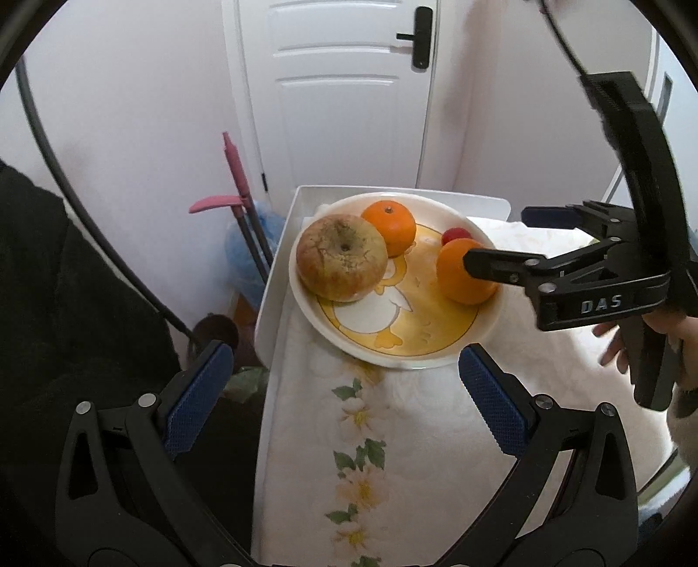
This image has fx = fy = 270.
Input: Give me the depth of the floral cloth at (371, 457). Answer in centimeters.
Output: about 15.0 cm
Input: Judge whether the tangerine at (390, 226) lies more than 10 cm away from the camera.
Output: yes
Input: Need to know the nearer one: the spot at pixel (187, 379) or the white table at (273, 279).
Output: the spot at pixel (187, 379)
